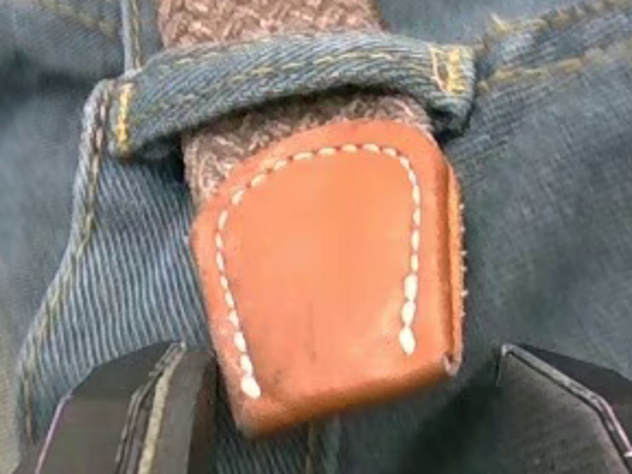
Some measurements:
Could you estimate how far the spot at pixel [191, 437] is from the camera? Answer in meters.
0.071 m
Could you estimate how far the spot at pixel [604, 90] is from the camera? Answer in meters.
0.104 m
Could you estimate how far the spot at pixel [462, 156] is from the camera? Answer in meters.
0.110 m
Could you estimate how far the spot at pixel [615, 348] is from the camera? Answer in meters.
0.098 m
